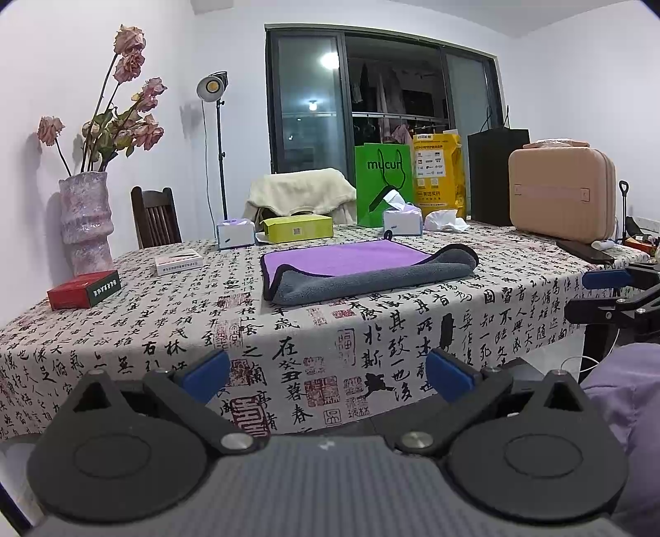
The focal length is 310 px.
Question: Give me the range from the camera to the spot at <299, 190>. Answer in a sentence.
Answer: The camera sees the spot at <299, 190> at a depth of 69.8 inches.

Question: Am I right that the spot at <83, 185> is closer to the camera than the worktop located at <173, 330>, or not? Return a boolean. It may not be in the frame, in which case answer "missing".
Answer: false

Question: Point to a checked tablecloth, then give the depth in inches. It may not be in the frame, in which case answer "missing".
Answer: missing

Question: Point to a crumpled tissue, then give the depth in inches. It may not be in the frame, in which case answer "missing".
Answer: <446, 219>, 32.3 inches

